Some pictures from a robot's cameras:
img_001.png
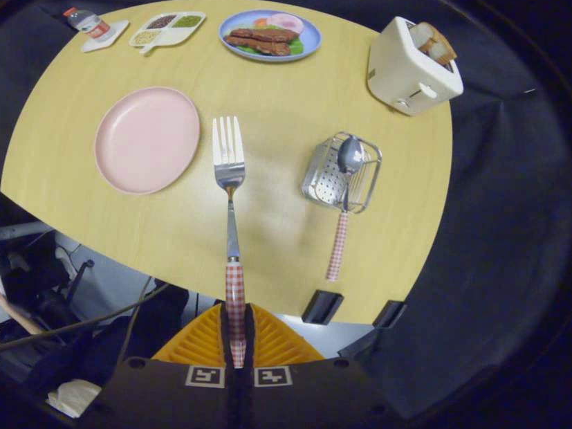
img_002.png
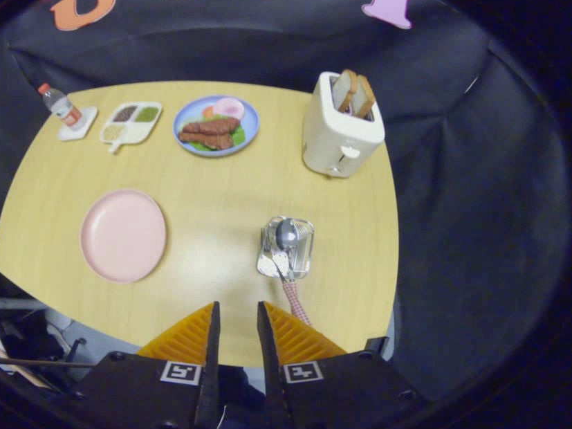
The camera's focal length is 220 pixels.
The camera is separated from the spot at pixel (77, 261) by 31 centimetres.
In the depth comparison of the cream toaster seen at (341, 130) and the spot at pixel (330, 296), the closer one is the cream toaster seen at (341, 130).
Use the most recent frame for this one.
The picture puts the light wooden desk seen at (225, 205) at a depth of 43 centimetres.
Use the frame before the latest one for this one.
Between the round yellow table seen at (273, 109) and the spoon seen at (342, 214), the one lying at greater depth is the round yellow table.
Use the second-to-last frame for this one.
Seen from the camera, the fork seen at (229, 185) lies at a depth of 16 centimetres.
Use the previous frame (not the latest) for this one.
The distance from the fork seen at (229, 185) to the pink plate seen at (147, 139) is 27 centimetres.
